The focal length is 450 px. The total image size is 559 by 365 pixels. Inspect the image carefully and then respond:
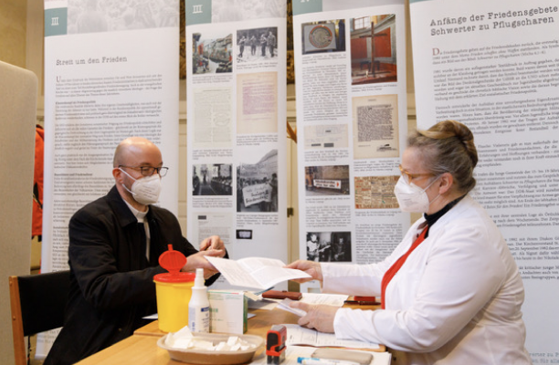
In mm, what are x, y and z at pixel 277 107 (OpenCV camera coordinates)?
(-16, -535, 3223)

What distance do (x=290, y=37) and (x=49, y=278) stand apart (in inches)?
152

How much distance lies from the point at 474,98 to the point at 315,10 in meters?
1.22

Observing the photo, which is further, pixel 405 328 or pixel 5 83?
pixel 5 83

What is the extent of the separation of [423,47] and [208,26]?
1.54 m

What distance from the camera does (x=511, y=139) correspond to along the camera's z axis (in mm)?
2825

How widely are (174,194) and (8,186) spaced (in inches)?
41.9

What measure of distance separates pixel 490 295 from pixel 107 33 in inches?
128

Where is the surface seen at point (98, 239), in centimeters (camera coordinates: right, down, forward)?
(-82, 26, 204)

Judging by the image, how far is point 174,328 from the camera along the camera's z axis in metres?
1.51

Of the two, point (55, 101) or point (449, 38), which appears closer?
point (449, 38)

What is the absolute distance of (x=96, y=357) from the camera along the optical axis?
4.31 ft

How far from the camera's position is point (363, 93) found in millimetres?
3074

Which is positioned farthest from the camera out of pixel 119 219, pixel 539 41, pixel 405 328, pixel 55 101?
pixel 55 101

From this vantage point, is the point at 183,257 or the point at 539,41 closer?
the point at 183,257

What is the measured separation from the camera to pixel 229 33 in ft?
10.9

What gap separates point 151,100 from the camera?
341 centimetres

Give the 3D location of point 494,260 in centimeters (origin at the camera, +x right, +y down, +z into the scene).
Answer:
(68, 25, 143)

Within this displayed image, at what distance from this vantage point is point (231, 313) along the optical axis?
1.46m

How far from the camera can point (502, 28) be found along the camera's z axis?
284cm

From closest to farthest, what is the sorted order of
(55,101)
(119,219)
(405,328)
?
(405,328) → (119,219) → (55,101)

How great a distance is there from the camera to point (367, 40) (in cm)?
308

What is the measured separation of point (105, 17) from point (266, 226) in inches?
80.5
